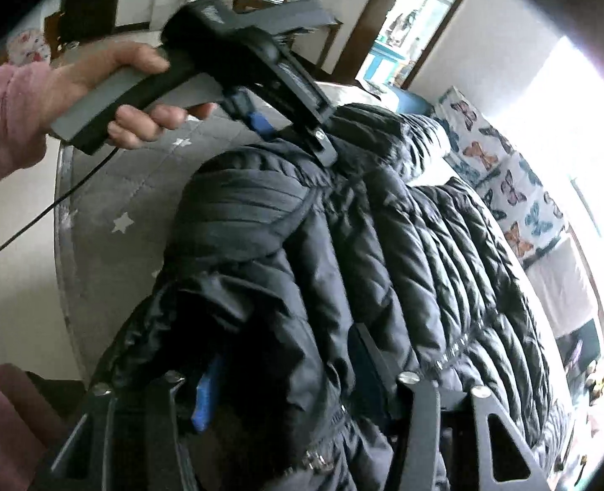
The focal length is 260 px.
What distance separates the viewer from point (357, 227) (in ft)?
0.670

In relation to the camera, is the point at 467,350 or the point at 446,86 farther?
the point at 446,86

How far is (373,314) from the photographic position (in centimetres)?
17.2

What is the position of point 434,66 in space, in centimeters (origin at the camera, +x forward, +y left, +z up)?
(151.4, -107.7, 144.6)

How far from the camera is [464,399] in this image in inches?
2.39

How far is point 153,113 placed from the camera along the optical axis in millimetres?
130

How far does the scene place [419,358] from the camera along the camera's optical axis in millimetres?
162

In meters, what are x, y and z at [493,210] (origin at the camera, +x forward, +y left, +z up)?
(1.275, -1.182, 0.231)

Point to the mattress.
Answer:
[121, 195]

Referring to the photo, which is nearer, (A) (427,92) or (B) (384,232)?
(B) (384,232)

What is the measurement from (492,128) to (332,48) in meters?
1.964

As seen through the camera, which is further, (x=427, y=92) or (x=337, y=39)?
(x=337, y=39)

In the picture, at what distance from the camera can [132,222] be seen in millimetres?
178

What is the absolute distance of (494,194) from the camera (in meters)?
1.274

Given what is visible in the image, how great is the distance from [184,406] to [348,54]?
121.10 inches

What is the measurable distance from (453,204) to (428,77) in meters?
2.026

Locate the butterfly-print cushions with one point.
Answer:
(510,186)

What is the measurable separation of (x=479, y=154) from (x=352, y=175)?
162.9cm

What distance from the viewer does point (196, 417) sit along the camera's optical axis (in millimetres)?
57
